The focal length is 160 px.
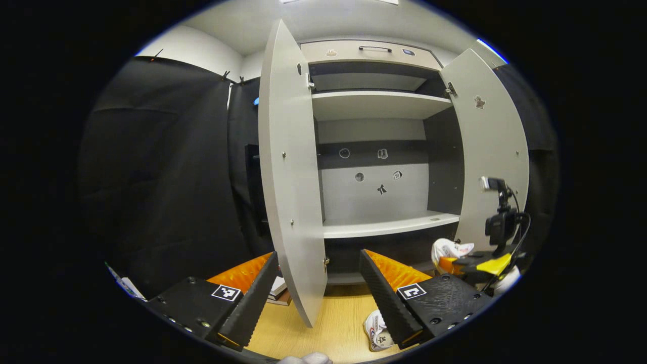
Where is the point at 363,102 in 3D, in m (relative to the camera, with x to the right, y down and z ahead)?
(0.114, -0.264, 0.394)

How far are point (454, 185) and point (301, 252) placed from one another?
19.09 inches

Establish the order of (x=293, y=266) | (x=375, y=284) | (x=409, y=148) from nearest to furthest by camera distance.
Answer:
(x=375, y=284)
(x=293, y=266)
(x=409, y=148)

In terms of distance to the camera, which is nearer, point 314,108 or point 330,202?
point 314,108

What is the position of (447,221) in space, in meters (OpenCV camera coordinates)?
(0.347, 0.117, 0.344)

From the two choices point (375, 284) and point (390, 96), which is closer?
point (375, 284)

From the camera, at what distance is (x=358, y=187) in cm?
58.2

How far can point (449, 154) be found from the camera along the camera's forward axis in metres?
0.397

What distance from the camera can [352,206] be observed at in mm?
592

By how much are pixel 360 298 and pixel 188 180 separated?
0.872 meters

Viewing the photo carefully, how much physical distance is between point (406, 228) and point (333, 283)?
0.287 metres

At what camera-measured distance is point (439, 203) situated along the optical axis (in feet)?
1.519

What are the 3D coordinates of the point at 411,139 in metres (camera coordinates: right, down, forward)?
(0.348, -0.198, 0.544)

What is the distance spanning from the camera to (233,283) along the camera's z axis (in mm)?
77

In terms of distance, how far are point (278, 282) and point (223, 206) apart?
20.71 inches

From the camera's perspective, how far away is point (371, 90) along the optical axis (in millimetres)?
552

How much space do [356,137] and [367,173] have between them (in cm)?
15.7

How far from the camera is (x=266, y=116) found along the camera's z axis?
14.1cm

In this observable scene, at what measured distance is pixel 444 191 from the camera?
0.437 m

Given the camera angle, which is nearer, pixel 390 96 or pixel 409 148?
pixel 390 96

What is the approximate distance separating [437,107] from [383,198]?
0.431 m

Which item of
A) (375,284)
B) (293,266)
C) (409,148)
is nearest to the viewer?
(375,284)

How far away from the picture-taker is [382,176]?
1.869ft
